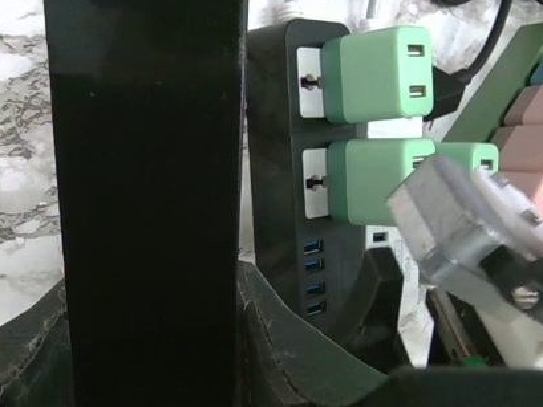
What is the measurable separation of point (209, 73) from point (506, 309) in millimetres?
124

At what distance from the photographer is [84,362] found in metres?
0.102

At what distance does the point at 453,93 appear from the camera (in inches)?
14.04

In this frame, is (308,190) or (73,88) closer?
(73,88)

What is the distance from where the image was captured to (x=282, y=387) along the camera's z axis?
0.231 feet

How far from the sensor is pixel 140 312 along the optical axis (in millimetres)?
101

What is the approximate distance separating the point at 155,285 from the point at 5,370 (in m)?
0.031

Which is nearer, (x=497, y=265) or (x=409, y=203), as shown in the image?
(x=497, y=265)

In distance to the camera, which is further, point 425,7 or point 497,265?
point 425,7

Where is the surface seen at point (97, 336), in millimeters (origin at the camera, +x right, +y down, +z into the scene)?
(-32, 24, 101)

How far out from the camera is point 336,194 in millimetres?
293

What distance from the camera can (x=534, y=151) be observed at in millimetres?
366

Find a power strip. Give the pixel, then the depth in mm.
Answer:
[278,182], 288 mm

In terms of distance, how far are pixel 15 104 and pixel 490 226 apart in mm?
175

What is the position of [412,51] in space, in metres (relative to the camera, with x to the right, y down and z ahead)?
(0.061, -0.068, 0.265)

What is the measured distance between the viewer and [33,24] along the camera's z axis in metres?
0.221

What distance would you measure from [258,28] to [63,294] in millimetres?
214

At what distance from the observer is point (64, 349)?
0.093m

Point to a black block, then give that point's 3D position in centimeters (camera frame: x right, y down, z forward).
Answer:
(149, 142), at (-2.0, -1.0, 9.0)
